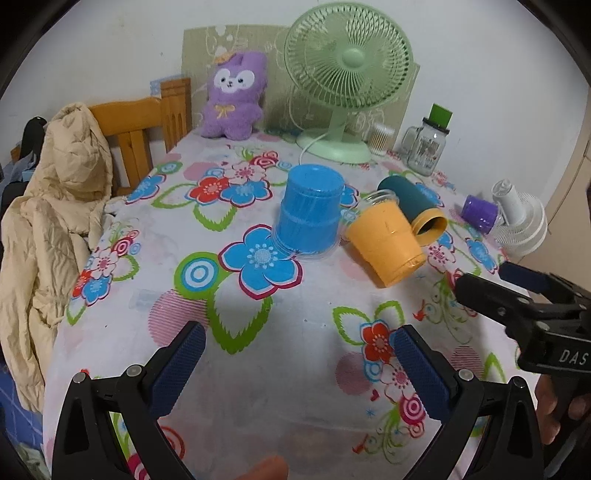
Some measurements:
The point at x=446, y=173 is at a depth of 24.5 inches.
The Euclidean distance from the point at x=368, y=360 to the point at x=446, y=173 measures 29.1 inches.
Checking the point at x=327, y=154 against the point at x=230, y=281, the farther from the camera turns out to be the point at x=327, y=154.
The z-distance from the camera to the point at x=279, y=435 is 4.9 inches.
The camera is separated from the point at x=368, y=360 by 6.8 inches.
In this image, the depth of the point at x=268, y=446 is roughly 4.7 inches.
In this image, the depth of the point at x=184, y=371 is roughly 3.3 inches.
